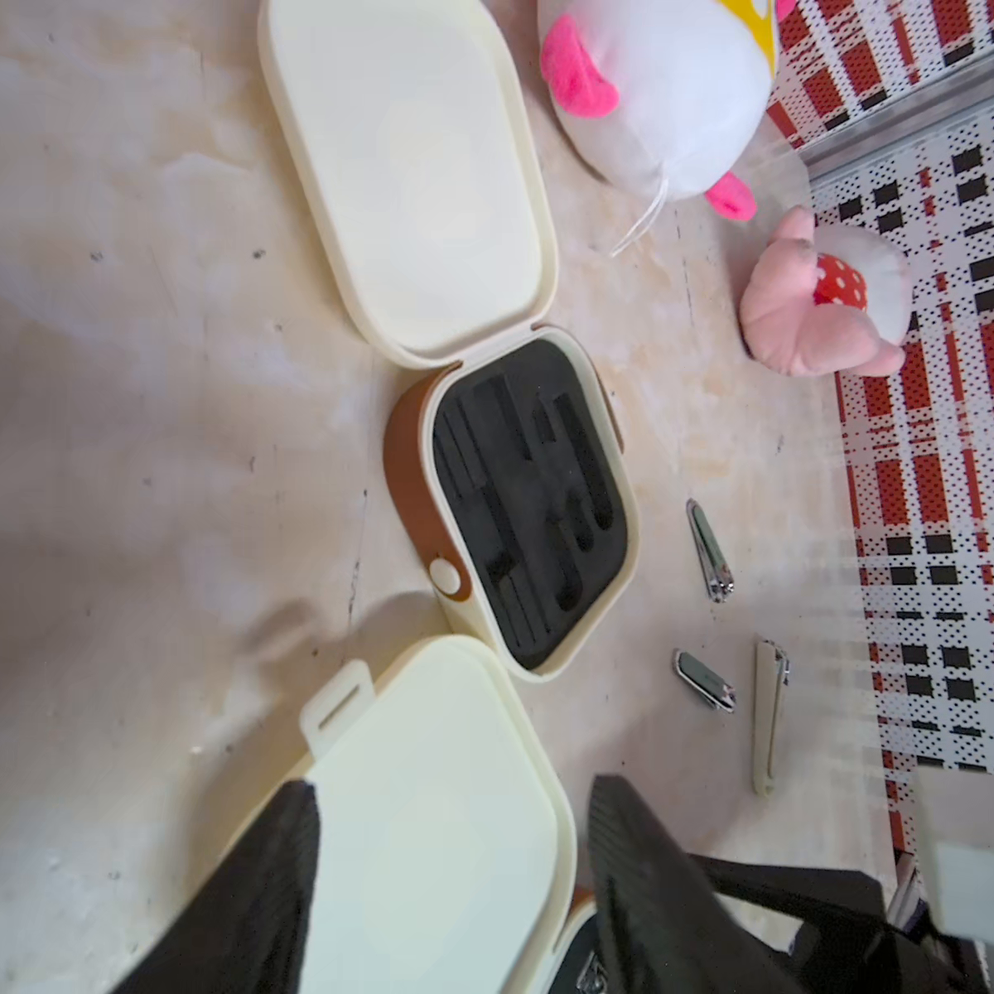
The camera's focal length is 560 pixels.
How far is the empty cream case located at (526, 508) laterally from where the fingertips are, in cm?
2.8 cm right
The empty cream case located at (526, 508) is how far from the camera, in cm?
19.8 cm
